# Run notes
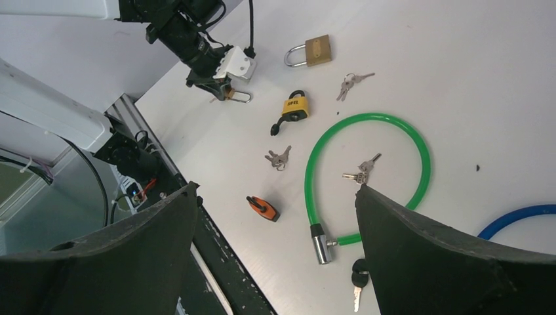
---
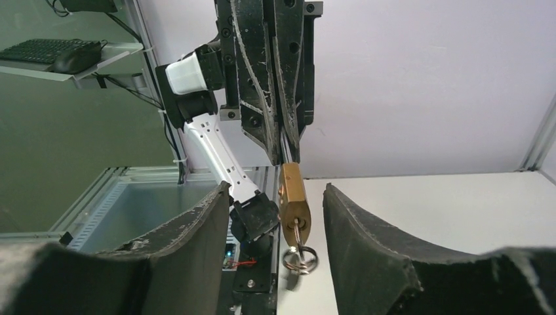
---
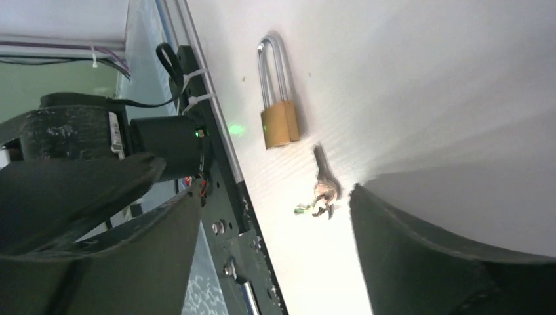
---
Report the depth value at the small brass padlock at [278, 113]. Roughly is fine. 18 centimetres
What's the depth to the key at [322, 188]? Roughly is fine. 17 centimetres
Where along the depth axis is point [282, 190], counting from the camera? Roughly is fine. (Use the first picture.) 49 centimetres
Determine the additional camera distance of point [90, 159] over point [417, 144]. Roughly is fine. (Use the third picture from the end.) 29 centimetres
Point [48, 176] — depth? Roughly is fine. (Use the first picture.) 75 centimetres
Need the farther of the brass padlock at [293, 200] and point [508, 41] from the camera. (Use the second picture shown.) point [508, 41]
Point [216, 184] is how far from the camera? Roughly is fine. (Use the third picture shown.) 27 centimetres
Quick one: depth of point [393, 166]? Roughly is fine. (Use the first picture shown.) 44 centimetres
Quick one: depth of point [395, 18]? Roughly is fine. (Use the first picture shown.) 56 centimetres
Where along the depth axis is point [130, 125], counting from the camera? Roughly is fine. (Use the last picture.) 24 centimetres
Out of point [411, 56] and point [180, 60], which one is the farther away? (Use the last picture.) point [180, 60]
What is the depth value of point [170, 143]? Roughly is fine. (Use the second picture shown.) 81 centimetres
